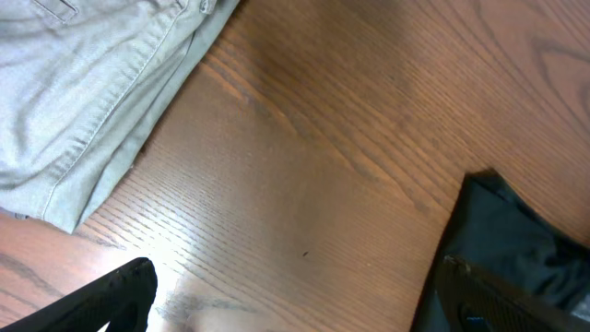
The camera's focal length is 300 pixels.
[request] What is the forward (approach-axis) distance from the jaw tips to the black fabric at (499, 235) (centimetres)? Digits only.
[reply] 22.7
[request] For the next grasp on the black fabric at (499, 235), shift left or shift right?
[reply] right
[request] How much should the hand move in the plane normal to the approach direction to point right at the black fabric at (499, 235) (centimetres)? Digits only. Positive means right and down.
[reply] [25.4, 17.0]
